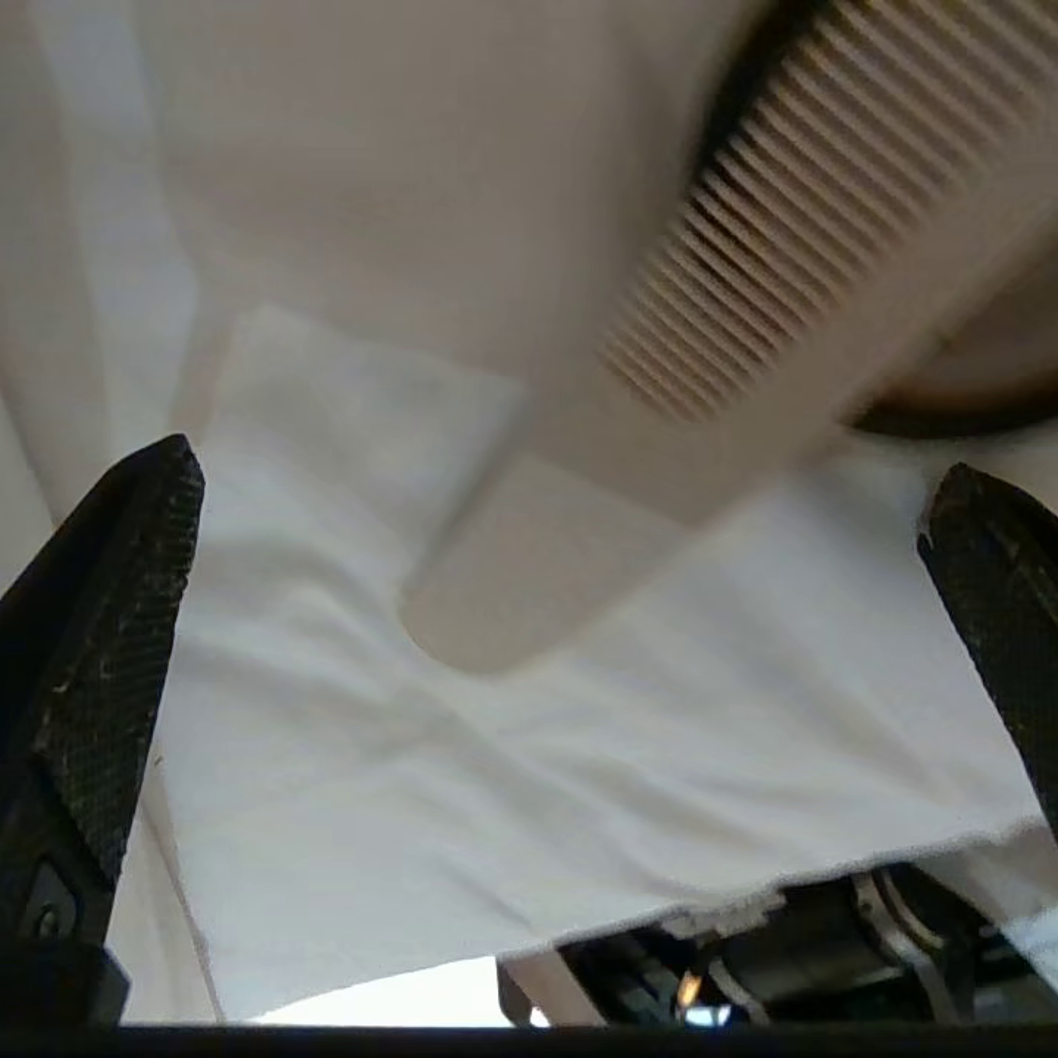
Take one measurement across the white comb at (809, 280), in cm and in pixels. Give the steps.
True span ≈ 3.0 cm
Endpoints: (707, 170), (897, 373)
Apparent span = √((897 − 707)² + (373 − 170)²) = 278 px
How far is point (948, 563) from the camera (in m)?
0.119
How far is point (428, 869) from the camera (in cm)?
22.2
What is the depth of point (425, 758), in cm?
19.9
